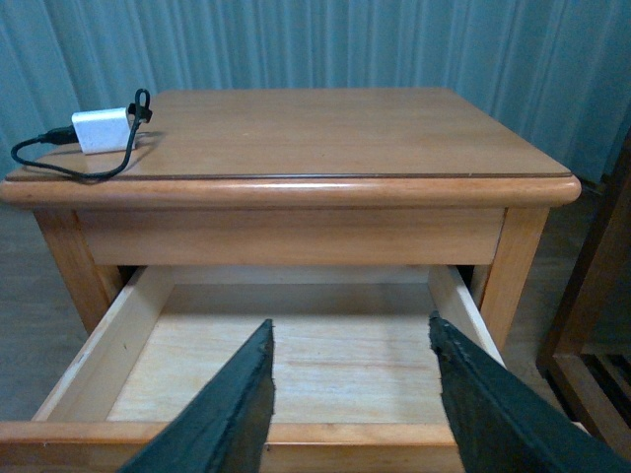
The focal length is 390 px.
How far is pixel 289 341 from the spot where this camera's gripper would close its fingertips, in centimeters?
33.8

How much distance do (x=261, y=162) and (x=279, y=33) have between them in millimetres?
1086

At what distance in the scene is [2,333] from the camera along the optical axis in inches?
35.84

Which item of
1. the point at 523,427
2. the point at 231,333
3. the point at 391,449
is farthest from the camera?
the point at 231,333

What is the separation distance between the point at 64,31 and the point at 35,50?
128 mm

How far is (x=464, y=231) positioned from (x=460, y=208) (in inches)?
0.94

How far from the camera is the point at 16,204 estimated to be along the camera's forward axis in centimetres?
32.3

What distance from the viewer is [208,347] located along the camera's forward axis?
0.420m

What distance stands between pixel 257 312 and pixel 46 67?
53.43 inches

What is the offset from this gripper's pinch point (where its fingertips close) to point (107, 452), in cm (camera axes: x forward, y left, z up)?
(12.9, 13.1, -10.3)

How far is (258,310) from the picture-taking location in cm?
46.6

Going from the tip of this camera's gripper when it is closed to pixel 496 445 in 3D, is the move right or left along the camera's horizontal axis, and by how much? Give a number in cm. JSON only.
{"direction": "right", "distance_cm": 2.5}

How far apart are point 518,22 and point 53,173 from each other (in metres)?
1.409

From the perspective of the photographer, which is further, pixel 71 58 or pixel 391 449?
pixel 71 58

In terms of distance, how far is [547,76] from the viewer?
133.1 cm

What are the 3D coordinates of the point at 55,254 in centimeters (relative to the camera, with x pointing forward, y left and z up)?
(36.7, 24.5, -1.3)

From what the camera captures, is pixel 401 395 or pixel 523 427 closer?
pixel 523 427

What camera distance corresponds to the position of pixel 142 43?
1.265m

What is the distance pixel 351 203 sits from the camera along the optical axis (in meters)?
0.318

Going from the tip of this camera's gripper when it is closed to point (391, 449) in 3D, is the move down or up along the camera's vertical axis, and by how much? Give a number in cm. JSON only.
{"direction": "down", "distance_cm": 9.6}

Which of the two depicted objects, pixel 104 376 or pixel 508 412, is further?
pixel 104 376

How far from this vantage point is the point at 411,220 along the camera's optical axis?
0.338 m

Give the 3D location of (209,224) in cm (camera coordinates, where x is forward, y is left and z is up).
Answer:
(34.3, 9.3, 1.5)

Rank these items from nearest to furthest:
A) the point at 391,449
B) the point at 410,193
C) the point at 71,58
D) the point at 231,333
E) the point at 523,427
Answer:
the point at 523,427 → the point at 391,449 → the point at 410,193 → the point at 231,333 → the point at 71,58

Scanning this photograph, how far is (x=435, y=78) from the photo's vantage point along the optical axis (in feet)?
4.376

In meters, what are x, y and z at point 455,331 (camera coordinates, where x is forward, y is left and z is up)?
(0.092, -0.033, -0.021)

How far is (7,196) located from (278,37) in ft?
3.717
